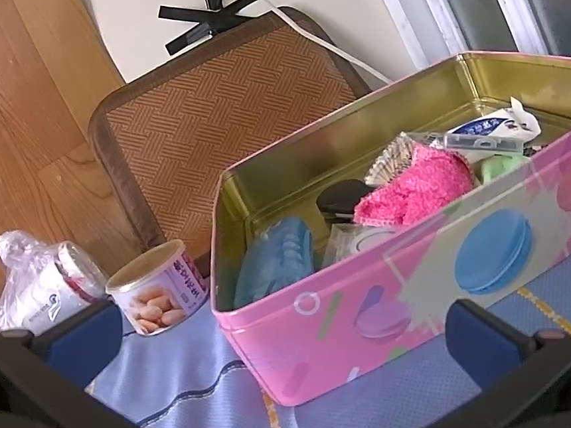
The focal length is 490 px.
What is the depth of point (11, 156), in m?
0.620
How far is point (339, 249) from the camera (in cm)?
34.0
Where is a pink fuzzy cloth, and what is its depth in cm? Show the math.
Position in the image: (415, 184)
Opposite edges: (354, 223), (459, 157)
Span in the image = sqrt((459 - 354)^2 + (223 - 157)^2) = 124 px
Physical span: about 8.2 cm
Depth = focal length * physical span / span in the image = 490 * 8.2 / 124 = 32.4 cm
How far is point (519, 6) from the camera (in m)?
0.485
